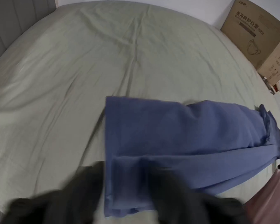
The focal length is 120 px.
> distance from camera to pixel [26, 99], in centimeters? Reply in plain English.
Pixel [26, 99] is at a depth of 15.4 cm.
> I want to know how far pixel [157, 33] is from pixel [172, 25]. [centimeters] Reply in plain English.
Between pixel [157, 33] and pixel [172, 25], the distance is 18.1 cm.
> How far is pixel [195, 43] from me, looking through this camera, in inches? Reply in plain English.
The range from the camera to pixel [195, 43] is 15.2 in.
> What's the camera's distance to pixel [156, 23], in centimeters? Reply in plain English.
From the viewpoint of this photo, pixel [156, 23] is 41.1 cm away.
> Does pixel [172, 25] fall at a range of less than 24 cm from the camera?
no
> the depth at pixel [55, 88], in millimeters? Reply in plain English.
The distance from the camera to pixel [55, 88] is 179 mm.
